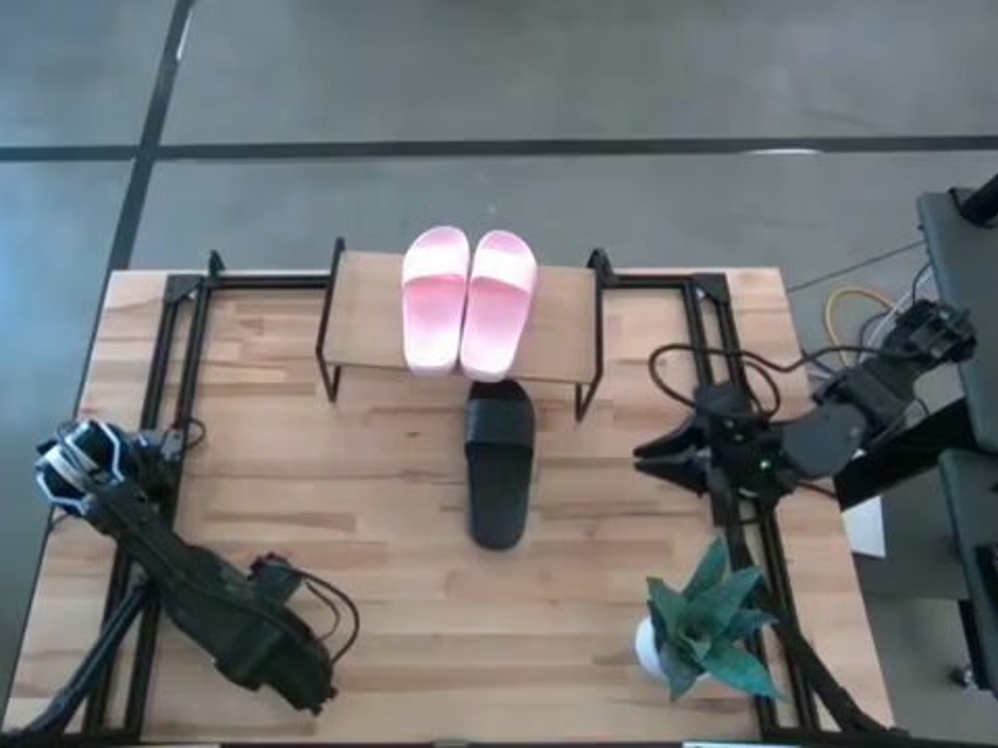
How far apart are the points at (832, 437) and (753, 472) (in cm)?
11.2
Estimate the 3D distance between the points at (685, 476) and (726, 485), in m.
0.080
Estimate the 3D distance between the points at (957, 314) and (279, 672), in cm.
84.7
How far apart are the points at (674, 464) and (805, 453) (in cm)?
13.9
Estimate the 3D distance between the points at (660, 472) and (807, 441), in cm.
16.6
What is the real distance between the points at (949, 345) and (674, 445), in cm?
31.3
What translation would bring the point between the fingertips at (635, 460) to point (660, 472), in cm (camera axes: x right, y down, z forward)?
2.0, 1.1, -2.6
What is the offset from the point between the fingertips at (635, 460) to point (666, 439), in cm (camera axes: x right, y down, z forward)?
3.5, -2.5, -0.5
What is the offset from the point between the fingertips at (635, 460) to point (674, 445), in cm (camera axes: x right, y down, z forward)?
4.4, -1.8, -0.7
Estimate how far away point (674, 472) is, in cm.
73.9
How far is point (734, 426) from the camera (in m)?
0.666
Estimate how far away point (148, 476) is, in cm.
90.4
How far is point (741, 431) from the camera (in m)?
0.668
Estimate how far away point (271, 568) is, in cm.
79.5
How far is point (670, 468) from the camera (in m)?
0.737
